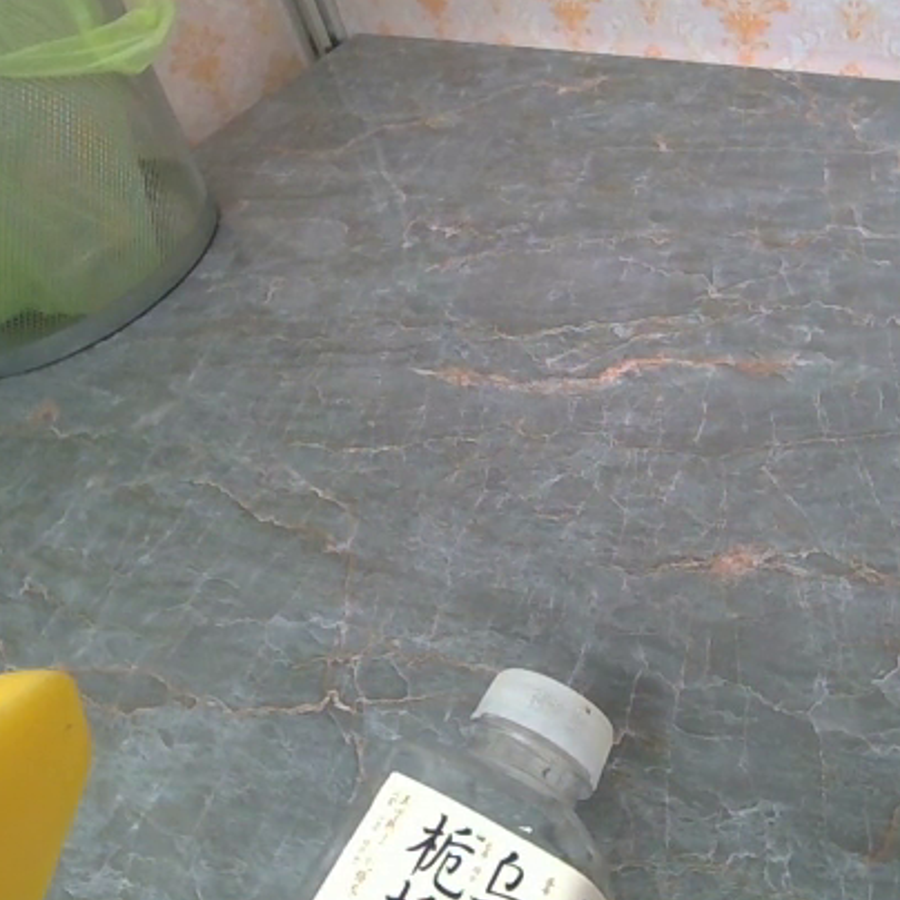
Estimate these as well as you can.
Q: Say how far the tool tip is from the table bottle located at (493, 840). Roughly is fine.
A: 14 centimeters, roughly.
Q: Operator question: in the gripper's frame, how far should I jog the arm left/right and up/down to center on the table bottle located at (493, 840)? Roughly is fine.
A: Move 1 centimeter left and 12 centimeters down.
